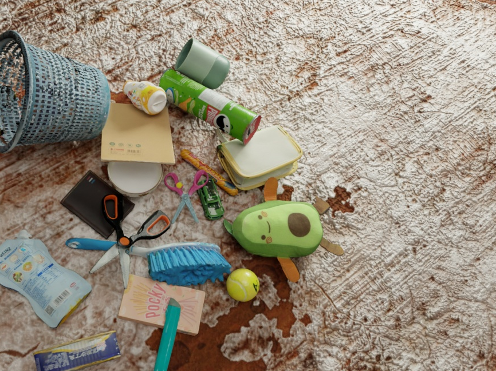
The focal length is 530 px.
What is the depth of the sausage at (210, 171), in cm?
114.5
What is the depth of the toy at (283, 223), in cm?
109.0
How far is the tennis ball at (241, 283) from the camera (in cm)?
103.9
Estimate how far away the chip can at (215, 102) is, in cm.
115.3
